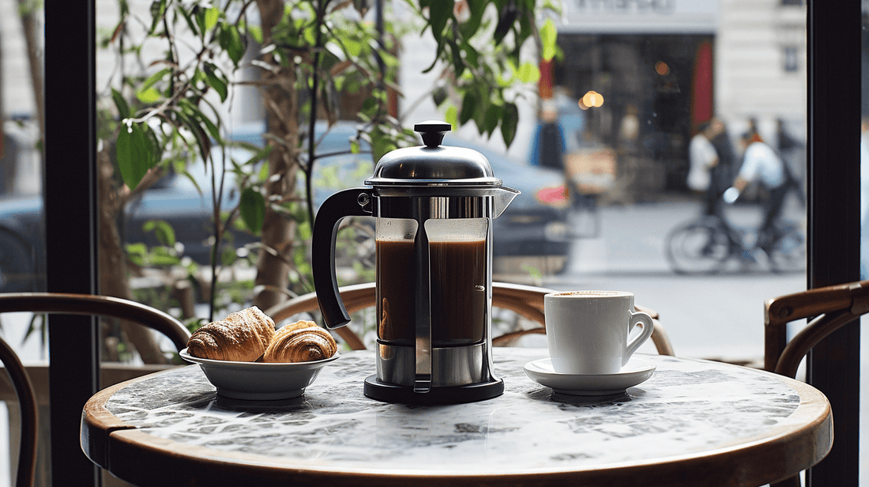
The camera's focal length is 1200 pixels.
- How much does the french press measure along its longest side?
[A] 37.7cm
[B] 25.0cm
- [B]
- What length does the white saucer have?
[A] 10.9cm
[B] 21.6cm
- [A]
- Do you know how wide the white ceramic cup is?
[A] 6.4cm
[B] 9.8cm
- [B]
- Is the breadth of the french press smaller than 22cm?
[A] Yes
[B] No
- [A]
